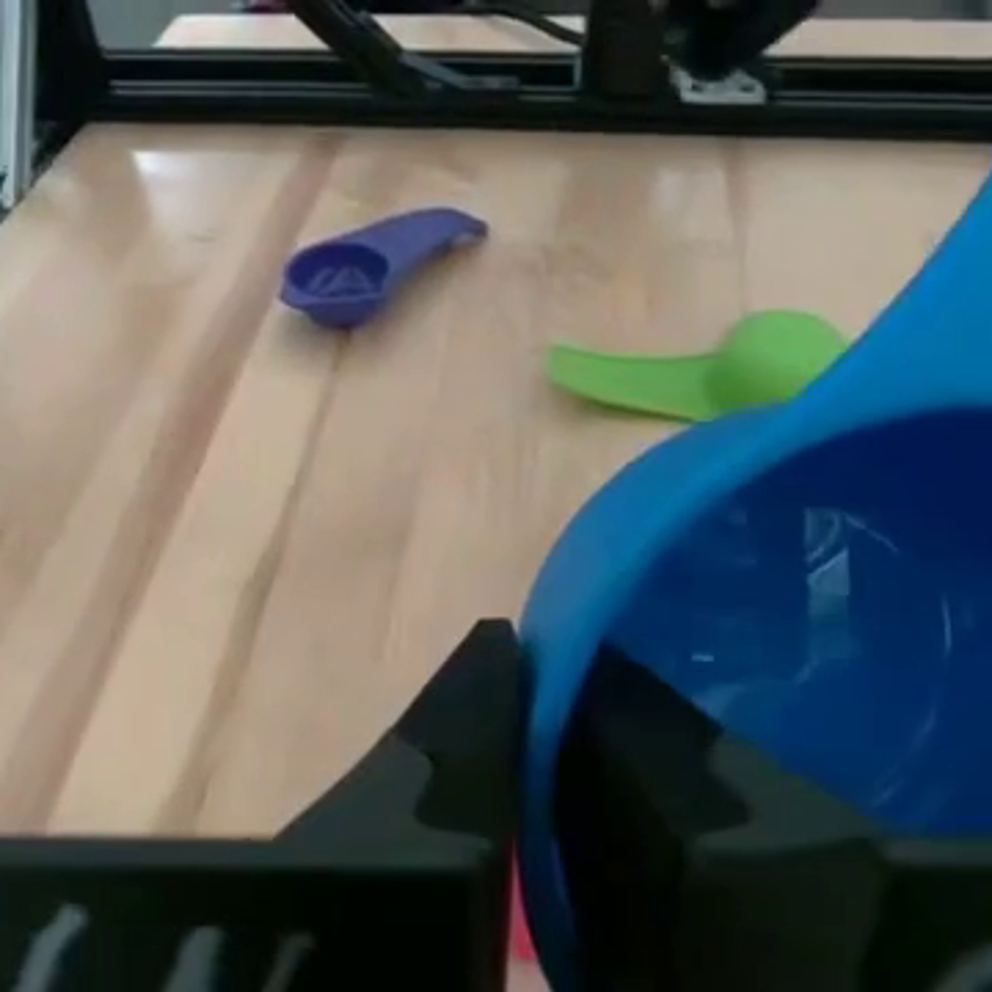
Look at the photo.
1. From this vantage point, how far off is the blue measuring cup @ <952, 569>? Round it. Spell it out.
Twelve centimetres.
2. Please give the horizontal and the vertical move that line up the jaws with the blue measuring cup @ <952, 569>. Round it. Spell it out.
Right by six centimetres, then up by zero centimetres.
